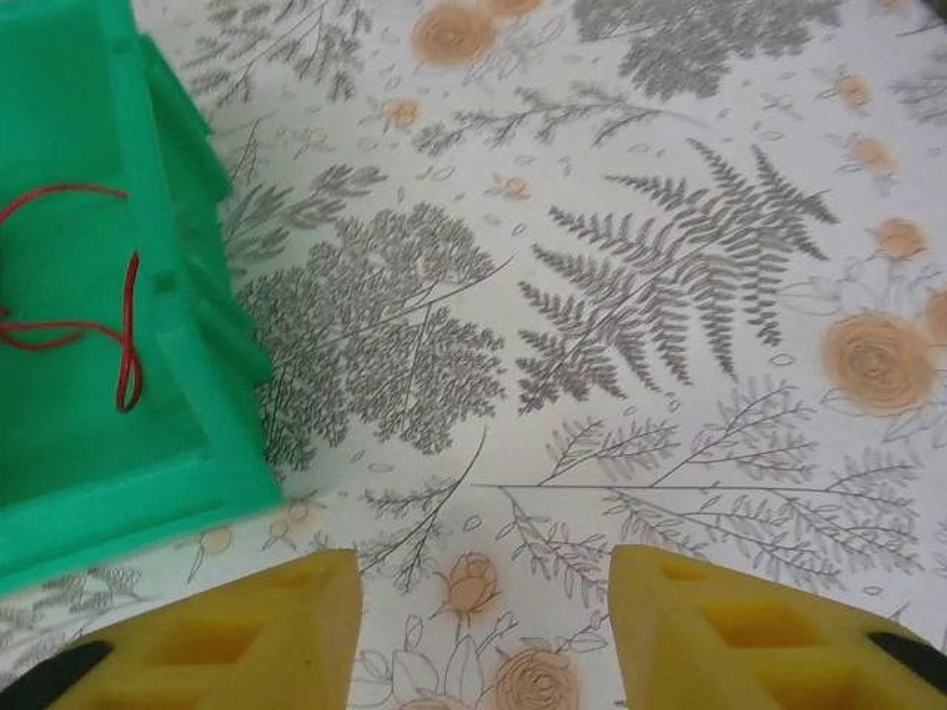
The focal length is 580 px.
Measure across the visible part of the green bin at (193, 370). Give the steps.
Actual size ≈ 16.4 cm
Edges: (141, 34), (141, 548)
Apparent size = 548 - 34 = 514 px
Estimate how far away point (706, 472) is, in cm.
20.8
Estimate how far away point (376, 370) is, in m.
0.225
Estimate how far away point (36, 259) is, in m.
0.241
